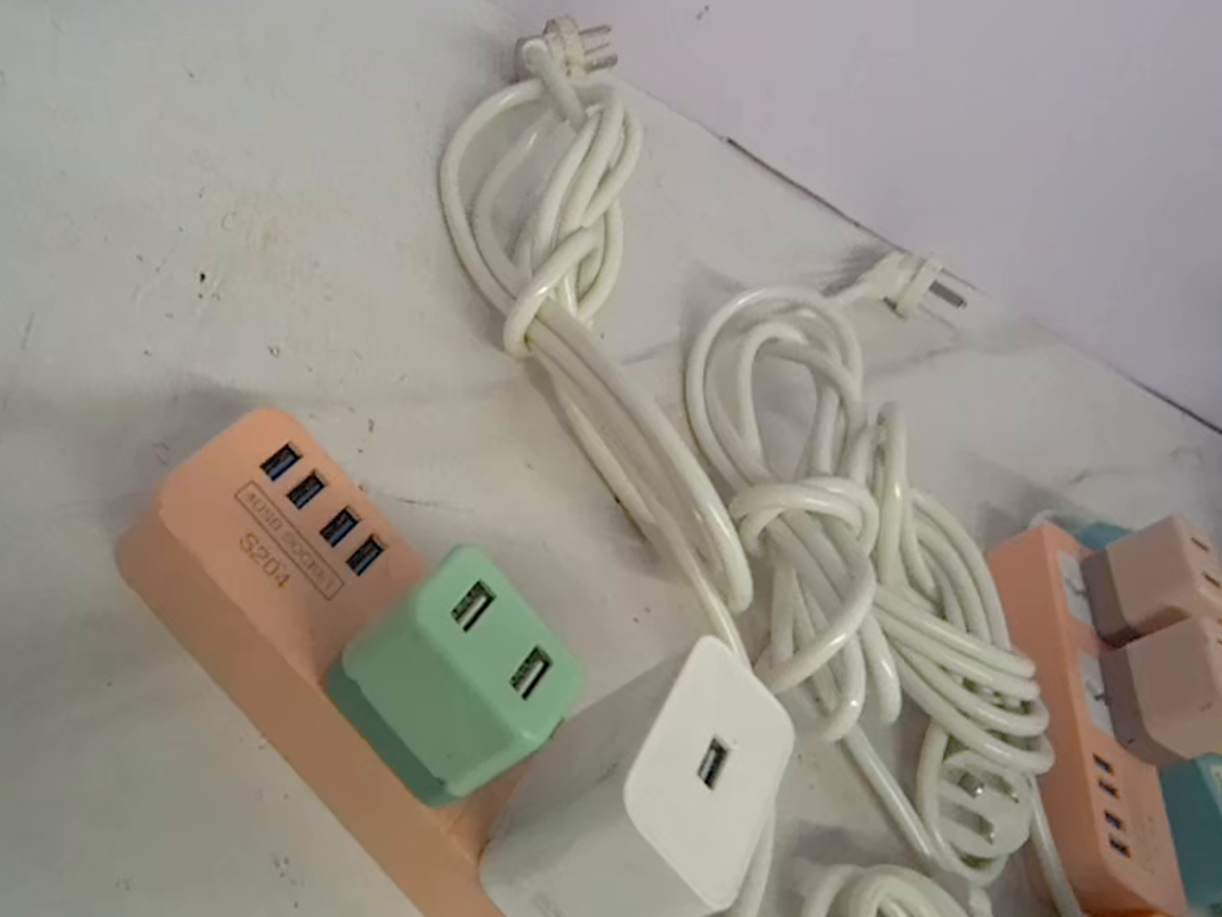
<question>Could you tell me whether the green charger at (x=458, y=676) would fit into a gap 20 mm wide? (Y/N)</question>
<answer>N</answer>
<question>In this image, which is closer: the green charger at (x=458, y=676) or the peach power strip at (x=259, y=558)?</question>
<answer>the green charger</answer>
